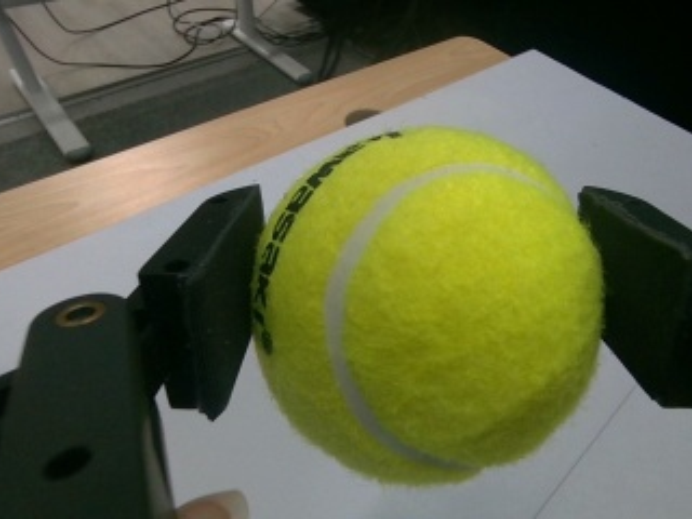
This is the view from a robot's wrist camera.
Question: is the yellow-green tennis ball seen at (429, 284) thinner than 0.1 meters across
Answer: Yes

